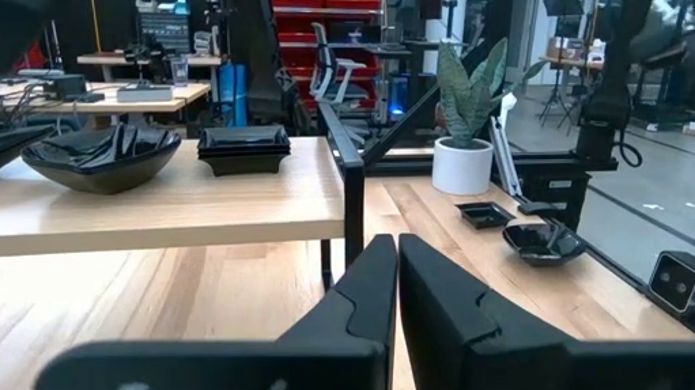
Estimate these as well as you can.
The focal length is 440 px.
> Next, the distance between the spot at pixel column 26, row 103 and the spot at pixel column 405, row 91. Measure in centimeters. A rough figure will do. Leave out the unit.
254
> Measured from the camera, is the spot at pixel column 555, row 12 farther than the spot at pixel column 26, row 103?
Yes
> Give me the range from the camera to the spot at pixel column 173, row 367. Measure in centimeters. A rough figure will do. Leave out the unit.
4
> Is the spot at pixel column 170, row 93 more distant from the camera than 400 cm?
No
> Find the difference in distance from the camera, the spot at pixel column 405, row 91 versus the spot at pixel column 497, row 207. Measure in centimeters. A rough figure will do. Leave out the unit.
291
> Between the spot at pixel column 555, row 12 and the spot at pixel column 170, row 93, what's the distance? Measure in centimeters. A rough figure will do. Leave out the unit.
327
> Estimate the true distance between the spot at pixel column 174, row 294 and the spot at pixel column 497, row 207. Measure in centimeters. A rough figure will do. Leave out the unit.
43
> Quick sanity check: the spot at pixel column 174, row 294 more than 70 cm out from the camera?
No
